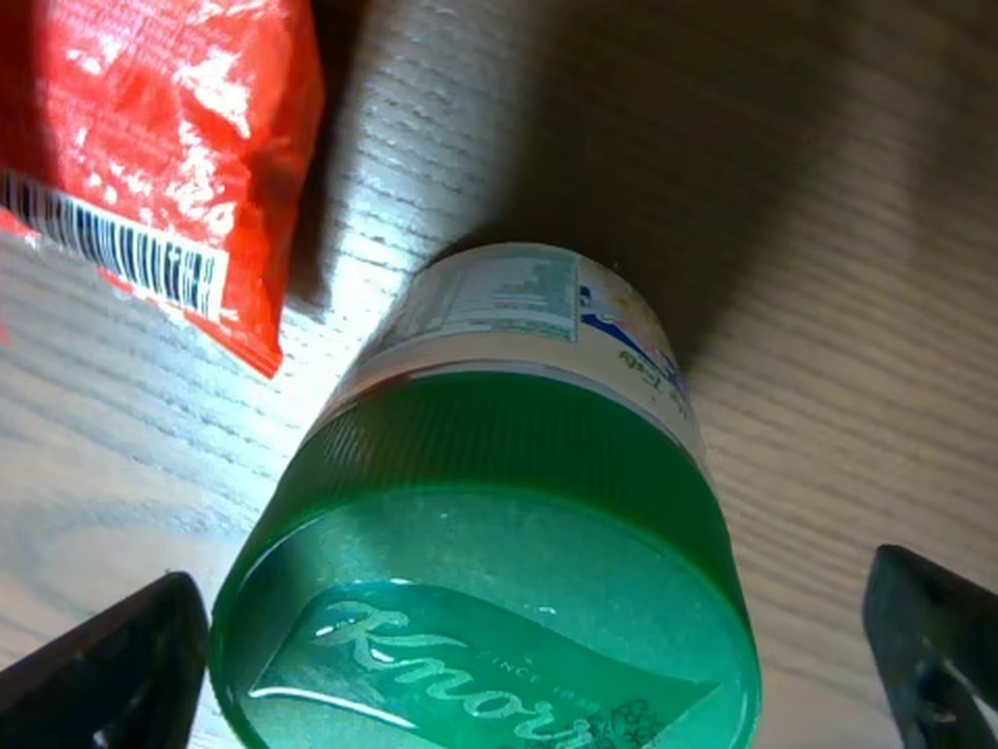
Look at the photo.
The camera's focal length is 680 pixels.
Input: Could you tell me how far to the left or right the barcode at (156, 261) is from the fingers? Tell me briefly.
Output: 6.3cm to the left.
Input: The green-lidded jar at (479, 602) sideways from the fingers: how far? Tell me briefly.
Output: Approximately 0.4cm to the left.
Input: I'm the arm. In my wrist camera, how far is the green-lidded jar above or below where I'm pointing? Tell me briefly.
Output: Shift 1.8cm up to line up.
Input: How much up-down offset separates the barcode at (156, 261) from the TCP's approach line in the tool frame? Tell me briefly.
Output: 4.0cm up in the wrist view.
